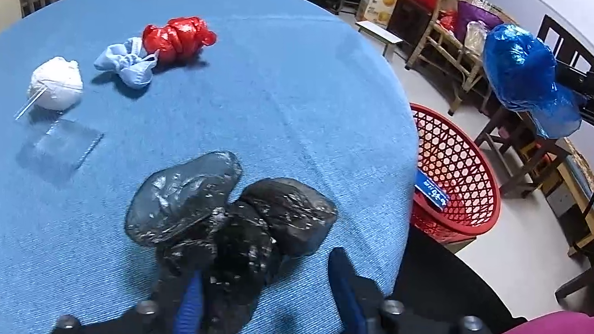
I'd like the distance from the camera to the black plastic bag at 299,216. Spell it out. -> Thirteen centimetres
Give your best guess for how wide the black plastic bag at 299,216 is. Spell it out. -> Four centimetres
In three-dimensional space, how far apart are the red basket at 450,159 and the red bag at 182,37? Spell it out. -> Forty-six centimetres
